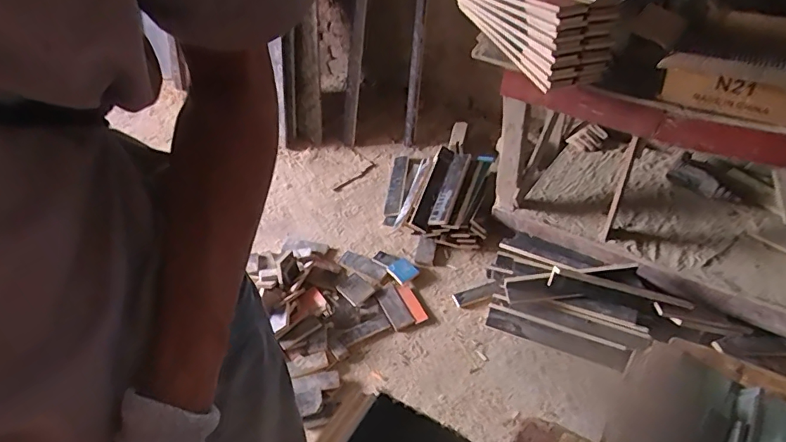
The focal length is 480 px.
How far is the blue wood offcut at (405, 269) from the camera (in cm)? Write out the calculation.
Opposite edges: (393, 260), (411, 280)
Physical size ≈ 9.0 cm
Apparent size = sqrt((411 - 393)^2 + (280 - 260)^2) = 27 px
Distance = focal length * physical size / apparent size = 480 * 9.0 / 27 = 160.0 cm
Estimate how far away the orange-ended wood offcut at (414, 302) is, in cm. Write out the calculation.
Opposite edges: (402, 285), (423, 322)
Physical size ≈ 13.7 cm
Apparent size = sqrt((423 - 402)^2 + (322 - 285)^2) = 43 px
Distance = focal length * physical size / apparent size = 480 * 13.7 / 43 = 152.9 cm
